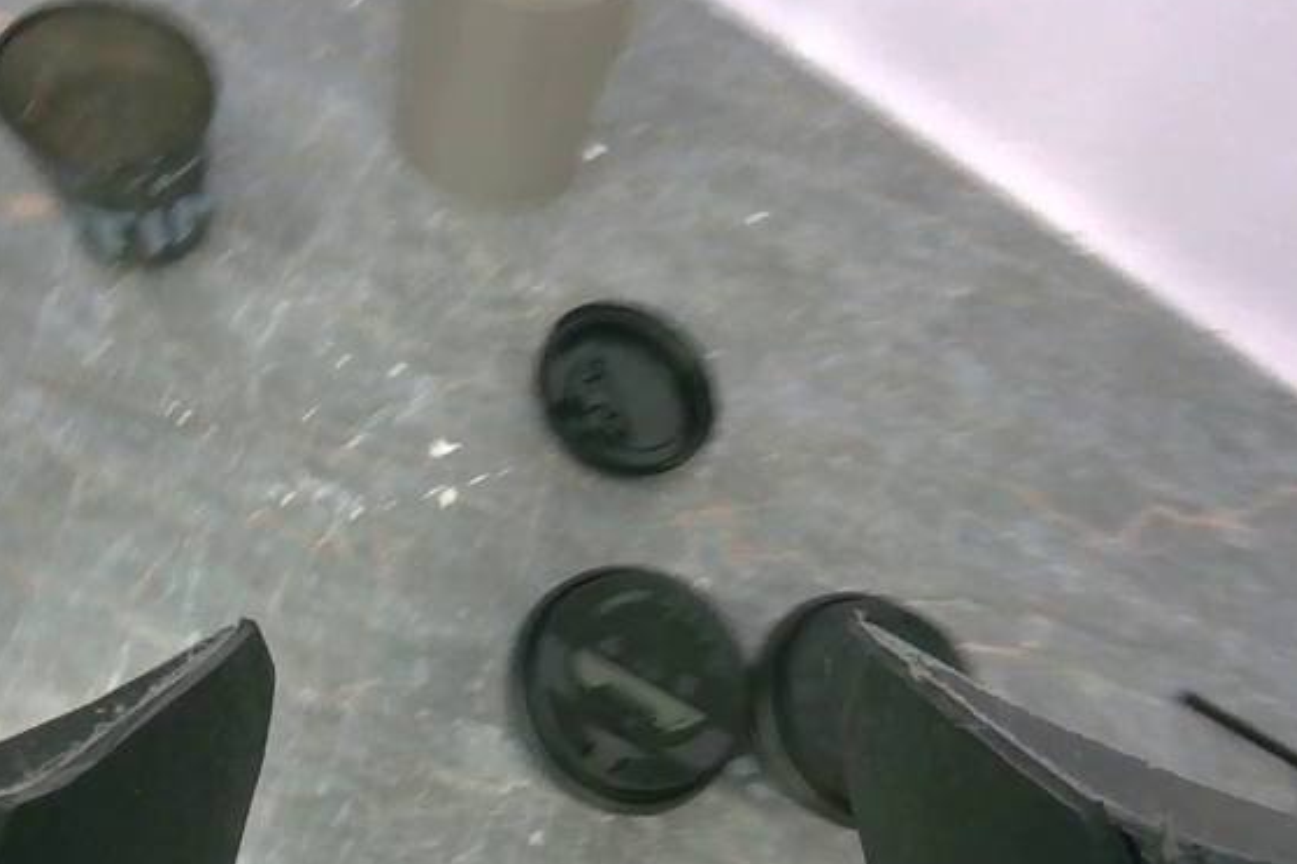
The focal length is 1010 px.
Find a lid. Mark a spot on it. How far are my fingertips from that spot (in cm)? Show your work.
Where the fingertips would meet: at (548, 645), depth ≈ 15.0 cm
Lid: at (627, 667), depth ≈ 35.6 cm
Forward = object depth - fingertip depth = 35.6 - 15.0 = 20.6 cm
Right of the fingertips ≈ 2.6 cm
Down from the fingertips ≈ 3.1 cm
Straight-line distance = √(forward² + right² + down²) = √(20.6² + 2.6² + 3.1²) = 21.0 cm
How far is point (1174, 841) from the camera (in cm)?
7.1
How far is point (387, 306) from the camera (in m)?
0.50
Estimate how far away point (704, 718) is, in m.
0.35
